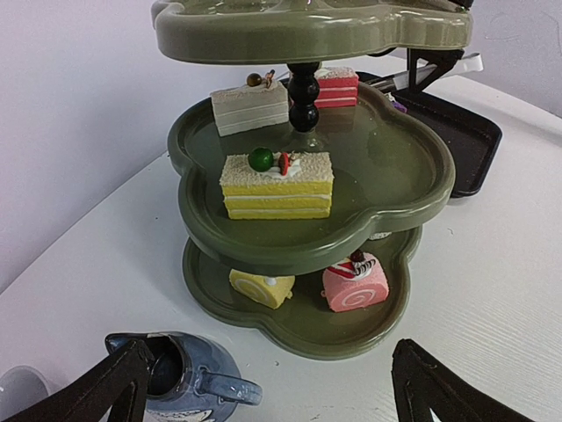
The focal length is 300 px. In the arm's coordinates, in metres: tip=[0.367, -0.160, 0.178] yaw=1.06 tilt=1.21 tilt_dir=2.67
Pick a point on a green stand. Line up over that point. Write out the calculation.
Green stand: pixel (263, 251)
Going straight down, the gripper lands at: (298, 409)
Gap right in the image: about -0.009 m
Gap up in the image: about 0.071 m
Image right, in the arm's axes = (cos(yaw), sin(yaw)) = (cos(1.06), sin(1.06)) = (0.489, 0.872)
Image up, in the arm's axes = (-sin(yaw), cos(yaw)) = (-0.872, 0.489)
Move = gap right * image right + gap up * image up = -0.009 * (0.489, 0.872) + 0.071 * (-0.872, 0.489) = (-0.066, 0.027) m
New position = tip + move = (0.367, -0.160) + (-0.066, 0.027) = (0.301, -0.133) m
Length of the move = sqrt((-0.066)^2 + 0.027^2) = 0.071 m
Already lined up (within 0.02 m)? 0.071 >= 0.02, so no
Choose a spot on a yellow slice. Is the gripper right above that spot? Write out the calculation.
Yellow slice: pixel (277, 185)
Going straight down, the gripper lands at: (298, 409)
Gap right in the image: about 0.002 m
Gap up in the image: about 0.101 m
Image right, in the arm's axes = (cos(yaw), sin(yaw)) = (cos(1.06), sin(1.06)) = (0.489, 0.872)
Image up, in the arm's axes = (-sin(yaw), cos(yaw)) = (-0.872, 0.489)
Move = gap right * image right + gap up * image up = 0.002 * (0.489, 0.872) + 0.101 * (-0.872, 0.489) = (-0.087, 0.051) m
New position = tip + move = (0.367, -0.160) + (-0.087, 0.051) = (0.280, -0.109) m
Length of the move = sqrt((-0.087)^2 + 0.051^2) = 0.101 m
Lined up (within 0.02 m)? 0.101 >= 0.02, so no
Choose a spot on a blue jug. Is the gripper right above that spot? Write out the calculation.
Blue jug: pixel (189, 382)
Going straight down, the gripper lands at: (298, 409)
Gap right in the image: about -0.070 m
Gap up in the image: about 0.010 m
Image right, in the arm's axes = (cos(yaw), sin(yaw)) = (cos(1.06), sin(1.06)) = (0.489, 0.872)
Image up, in the arm's axes = (-sin(yaw), cos(yaw)) = (-0.872, 0.489)
Move = gap right * image right + gap up * image up = -0.070 * (0.489, 0.872) + 0.010 * (-0.872, 0.489) = (-0.043, -0.056) m
New position = tip + move = (0.367, -0.160) + (-0.043, -0.056) = (0.324, -0.216) m
Length of the move = sqrt((-0.043)^2 + (-0.056)^2) = 0.071 m
Lined up (within 0.02 m)? 0.071 >= 0.02, so no
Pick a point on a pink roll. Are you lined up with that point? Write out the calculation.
Pink roll: pixel (356, 281)
Going straight down, the gripper lands at: (298, 409)
Gap right in the image: about 0.056 m
Gap up in the image: about 0.098 m
Image right, in the arm's axes = (cos(yaw), sin(yaw)) = (cos(1.06), sin(1.06)) = (0.489, 0.872)
Image up, in the arm's axes = (-sin(yaw), cos(yaw)) = (-0.872, 0.489)
Move = gap right * image right + gap up * image up = 0.056 * (0.489, 0.872) + 0.098 * (-0.872, 0.489) = (-0.058, 0.097) m
New position = tip + move = (0.367, -0.160) + (-0.058, 0.097) = (0.309, -0.063) m
Length of the move = sqrt((-0.058)^2 + 0.097^2) = 0.113 m
Lined up (within 0.02 m)? 0.113 >= 0.02, so no
